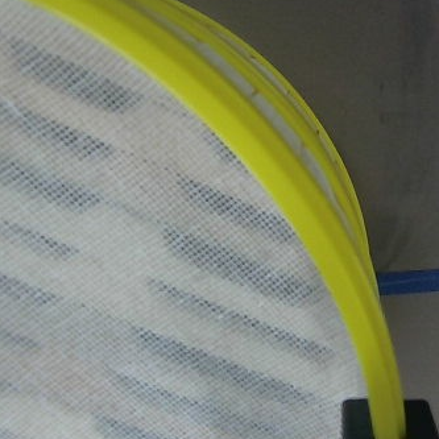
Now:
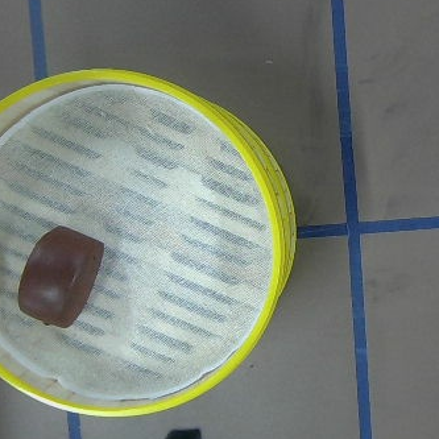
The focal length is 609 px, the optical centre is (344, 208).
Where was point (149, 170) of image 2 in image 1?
[19, 213]
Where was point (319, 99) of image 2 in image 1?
[423, 7]
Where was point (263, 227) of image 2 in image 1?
[329, 357]
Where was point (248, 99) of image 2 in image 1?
[266, 4]
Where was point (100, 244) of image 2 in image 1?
out of view
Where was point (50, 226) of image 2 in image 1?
out of view
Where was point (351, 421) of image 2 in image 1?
out of view
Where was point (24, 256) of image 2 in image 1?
out of view
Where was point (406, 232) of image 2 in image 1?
out of view
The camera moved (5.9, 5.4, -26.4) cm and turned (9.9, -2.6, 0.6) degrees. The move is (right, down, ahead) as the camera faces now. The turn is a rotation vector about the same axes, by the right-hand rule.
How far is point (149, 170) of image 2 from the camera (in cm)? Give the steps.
Same point in image 1: (19, 213)
Lens distortion: small
Corrected for the turn = (19, 213) rotated by (-9.9, 2.6, -0.6) degrees = (49, 321)
Disparity in y = 321 - 170 = 151 px
Pixels from centre = 321 - 208 = 113 px
Depth = (focal length · move down - pixels from centre · move ahead) / disparity = (609 · 5.4 - 113 · (-26.4)) / 151 = (3288.6 - (-2983.2)) / 151 = 6271.8 / 151 = 41.5 cm
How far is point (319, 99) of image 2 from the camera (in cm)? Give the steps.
Same point in image 1: (423, 7)
Lens distortion: small
Corrected for the turn = (423, 7) rotated by (-9.9, 2.6, -0.6) degrees = (446, 117)
Disparity in x = 446 - 319 = 127 px
Pixels from centre = 446 - 344 = 102 px
Depth = (focal length · move right - pixels from centre · move ahead) / disparity = (609 · 5.9 - 102 · (-26.4)) / 127 = (3593.1 - (-2692.8)) / 127 = 6285.9 / 127 = 49.5 cm
